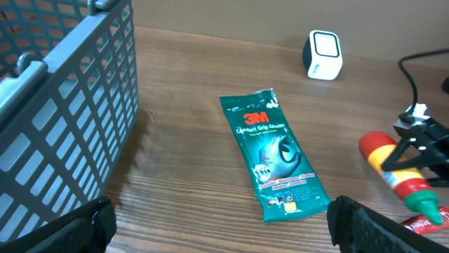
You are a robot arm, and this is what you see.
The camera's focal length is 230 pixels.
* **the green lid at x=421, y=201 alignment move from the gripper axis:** right by 28.6 cm and down by 16.9 cm
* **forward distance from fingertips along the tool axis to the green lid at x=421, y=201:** 17.7 cm
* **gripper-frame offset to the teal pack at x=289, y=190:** right by 11.1 cm, down by 20.1 cm and forward by 23.8 cm
